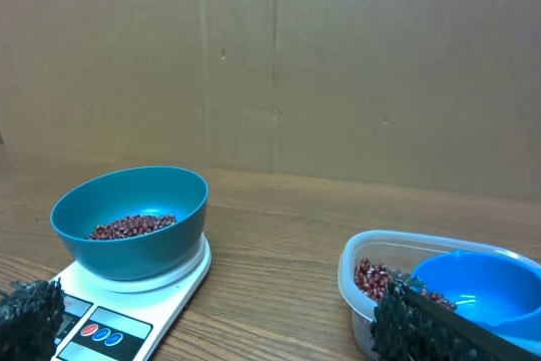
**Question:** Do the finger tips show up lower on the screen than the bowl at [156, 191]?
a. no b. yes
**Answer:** b

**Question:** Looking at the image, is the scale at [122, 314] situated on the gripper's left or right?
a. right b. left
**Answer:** b

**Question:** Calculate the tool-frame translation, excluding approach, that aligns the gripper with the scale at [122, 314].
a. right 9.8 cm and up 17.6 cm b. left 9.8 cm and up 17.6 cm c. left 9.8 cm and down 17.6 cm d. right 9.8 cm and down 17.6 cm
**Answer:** c

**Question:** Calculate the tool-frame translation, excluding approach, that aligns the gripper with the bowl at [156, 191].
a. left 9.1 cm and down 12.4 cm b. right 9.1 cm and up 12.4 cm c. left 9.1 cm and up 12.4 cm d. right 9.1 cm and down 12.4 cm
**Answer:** a

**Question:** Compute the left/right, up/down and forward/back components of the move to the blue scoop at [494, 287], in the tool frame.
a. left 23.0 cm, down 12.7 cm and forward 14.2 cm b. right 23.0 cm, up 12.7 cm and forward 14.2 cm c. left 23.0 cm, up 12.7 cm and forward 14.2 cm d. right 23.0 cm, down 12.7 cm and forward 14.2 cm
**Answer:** d

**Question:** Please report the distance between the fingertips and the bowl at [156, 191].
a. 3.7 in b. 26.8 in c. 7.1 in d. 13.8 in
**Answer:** d

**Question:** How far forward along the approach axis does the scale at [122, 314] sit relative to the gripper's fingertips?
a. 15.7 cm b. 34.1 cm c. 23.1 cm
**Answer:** a

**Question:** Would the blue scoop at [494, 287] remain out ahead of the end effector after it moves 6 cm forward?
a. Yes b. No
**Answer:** a

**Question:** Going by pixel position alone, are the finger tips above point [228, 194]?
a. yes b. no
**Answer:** b

